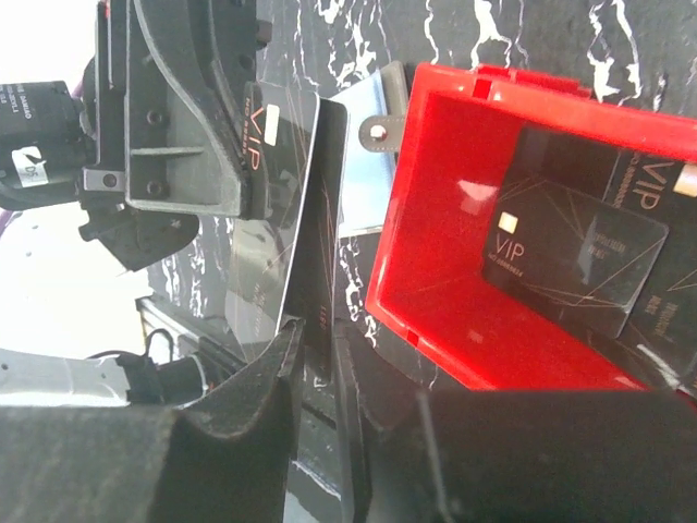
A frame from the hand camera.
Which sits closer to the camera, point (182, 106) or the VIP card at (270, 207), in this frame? The VIP card at (270, 207).
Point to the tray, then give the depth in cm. (455, 229), 24.6 cm
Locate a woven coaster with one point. I don't see any woven coaster in this image.
